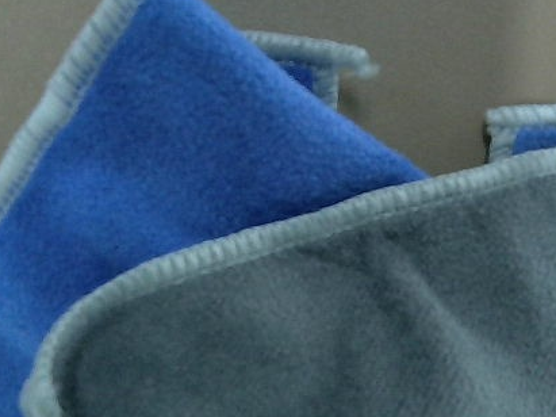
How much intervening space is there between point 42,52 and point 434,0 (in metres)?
0.094

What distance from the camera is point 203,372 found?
143 mm

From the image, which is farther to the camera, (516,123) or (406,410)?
(516,123)

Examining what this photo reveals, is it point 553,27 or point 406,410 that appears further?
point 553,27

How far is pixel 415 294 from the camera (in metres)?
0.142

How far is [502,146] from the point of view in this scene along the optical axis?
158mm

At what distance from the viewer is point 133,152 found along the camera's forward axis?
5.80 inches

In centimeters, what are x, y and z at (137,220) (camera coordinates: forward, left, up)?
(14.8, 3.3, -0.3)

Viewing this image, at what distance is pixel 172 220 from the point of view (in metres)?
0.148

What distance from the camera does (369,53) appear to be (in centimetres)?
15.5

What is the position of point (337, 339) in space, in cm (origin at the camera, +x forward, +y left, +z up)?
(14.3, -1.4, -3.0)

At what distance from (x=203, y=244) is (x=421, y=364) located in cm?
5.6

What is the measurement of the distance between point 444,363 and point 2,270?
0.105m

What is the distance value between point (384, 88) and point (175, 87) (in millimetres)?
51

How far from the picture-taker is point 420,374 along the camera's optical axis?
13.8cm

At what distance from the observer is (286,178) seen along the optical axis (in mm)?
144

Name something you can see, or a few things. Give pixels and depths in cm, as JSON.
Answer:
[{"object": "towel", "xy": [326, 314], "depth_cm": 14.4}]
